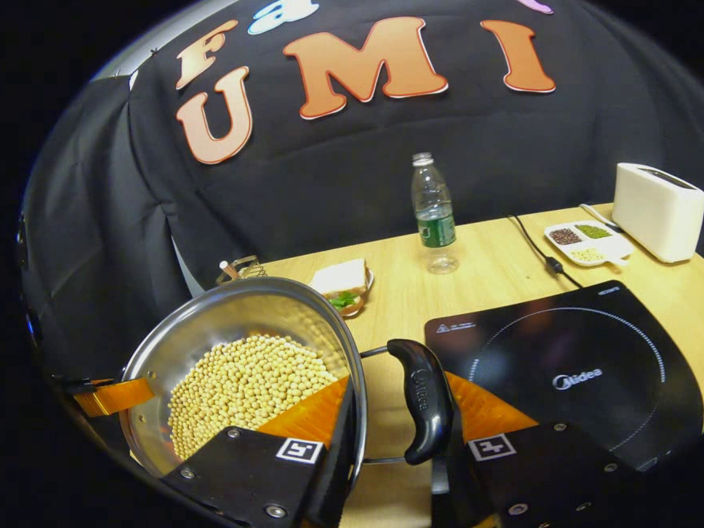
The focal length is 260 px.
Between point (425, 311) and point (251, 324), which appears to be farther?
point (425, 311)

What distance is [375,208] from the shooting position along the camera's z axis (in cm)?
70.3

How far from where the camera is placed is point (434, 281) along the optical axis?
0.438m

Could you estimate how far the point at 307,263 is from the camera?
0.730m

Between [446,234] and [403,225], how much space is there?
0.308 metres

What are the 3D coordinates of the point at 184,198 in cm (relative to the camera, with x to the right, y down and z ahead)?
(-59.2, -26.7, 75.8)

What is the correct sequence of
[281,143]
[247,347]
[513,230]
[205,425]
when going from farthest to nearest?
[281,143]
[513,230]
[247,347]
[205,425]

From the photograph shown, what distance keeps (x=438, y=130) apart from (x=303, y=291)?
574 millimetres

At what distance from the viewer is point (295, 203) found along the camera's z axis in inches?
29.07

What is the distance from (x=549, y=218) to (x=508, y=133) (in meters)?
0.261

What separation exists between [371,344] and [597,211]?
643 millimetres

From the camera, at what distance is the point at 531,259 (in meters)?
0.387

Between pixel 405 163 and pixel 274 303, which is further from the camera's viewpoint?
pixel 405 163

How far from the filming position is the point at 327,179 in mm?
678

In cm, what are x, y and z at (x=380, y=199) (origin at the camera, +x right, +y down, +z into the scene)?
(7.4, -19.6, 68.4)

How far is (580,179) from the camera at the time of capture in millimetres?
490

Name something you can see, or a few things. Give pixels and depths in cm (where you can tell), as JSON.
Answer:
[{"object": "white toaster", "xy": [658, 211]}, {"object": "water bottle", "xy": [433, 213]}, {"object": "black induction cooktop", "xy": [566, 369]}, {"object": "sandwich plate", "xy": [346, 283], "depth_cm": 45.1}, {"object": "steel pot", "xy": [238, 309], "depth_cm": 23.5}, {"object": "compartment dish", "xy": [586, 243], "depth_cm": 33.3}]

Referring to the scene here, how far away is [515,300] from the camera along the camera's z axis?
0.320 meters
